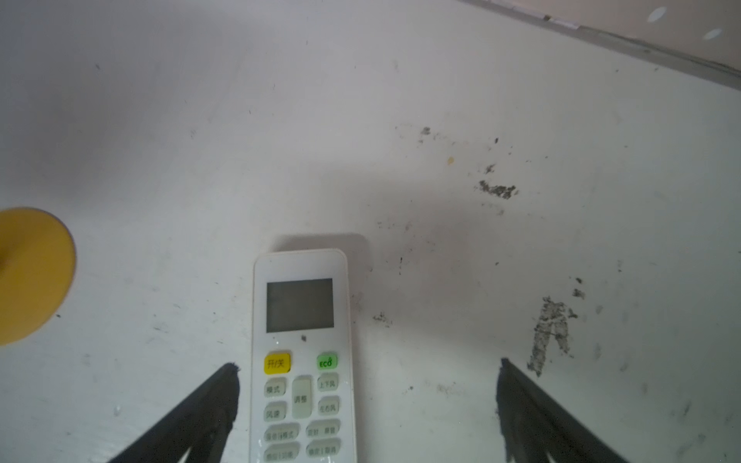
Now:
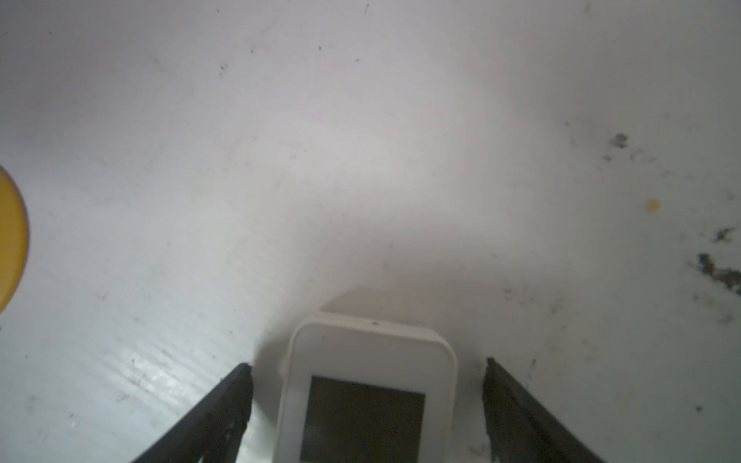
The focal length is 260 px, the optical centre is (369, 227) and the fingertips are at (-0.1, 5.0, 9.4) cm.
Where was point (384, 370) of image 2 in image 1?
[307, 270]
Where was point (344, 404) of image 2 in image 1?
[287, 295]
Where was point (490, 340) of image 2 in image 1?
[375, 253]
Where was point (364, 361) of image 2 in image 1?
[296, 268]
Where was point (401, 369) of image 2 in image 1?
[316, 267]
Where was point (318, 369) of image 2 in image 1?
[270, 278]
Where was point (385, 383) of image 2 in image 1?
[309, 277]
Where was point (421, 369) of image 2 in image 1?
[327, 265]
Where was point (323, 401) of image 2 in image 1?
[275, 296]
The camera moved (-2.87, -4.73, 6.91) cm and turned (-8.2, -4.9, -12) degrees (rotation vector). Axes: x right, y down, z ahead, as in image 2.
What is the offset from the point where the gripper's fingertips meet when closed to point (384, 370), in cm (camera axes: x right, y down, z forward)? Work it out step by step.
In image 1: (307, 270)
Lens distortion: small
With the camera's turn undone = (307, 270) rotated by (8.2, 4.9, 12) degrees = (327, 221)
Parallax in y = 221 - 370 = -149 px
Pixels from centre = 221 - 227 = -6 px
Depth = (focal length * move down - pixels from centre * move ahead) / parallax = (260 * (-4.73) - (-6) * 6.91) / (-149) = (-1229.8 - (-41.46)) / (-149) = -1188.34 / (-149) = 8.0 cm
Right of the camera ~ 0.5 cm
Down from the camera ~ 4.1 cm
Offset = (right, down, depth) - fingertips = (0.5, 4.1, 8.0) - (-0.1, 5.0, 9.4) = (0.6, -0.9, -1.4) cm
Between the fingers? maybe
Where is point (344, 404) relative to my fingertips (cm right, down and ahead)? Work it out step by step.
In image 1: (287, 295)
Lens distortion: small
With the camera's turn undone = (287, 295) rotated by (8.2, 4.9, 12) degrees = (304, 240)
Parallax in y = 240 - 404 = -164 px
Pixels from centre = 240 - 227 = 13 px
Depth = (focal length * move down - pixels from centre * move ahead) / parallax = (260 * (-4.73) - 13 * 6.91) / (-164) = (-1229.8 - 89.83) / (-164) = -1319.63 / (-164) = 8.0 cm
Right of the camera ~ -0.8 cm
Down from the camera ~ 5.1 cm
Offset = (right, down, depth) - fingertips = (-0.8, 5.1, 8.0) - (-0.1, 5.0, 9.4) = (-0.7, 0.1, -1.4) cm
Between the fingers? yes
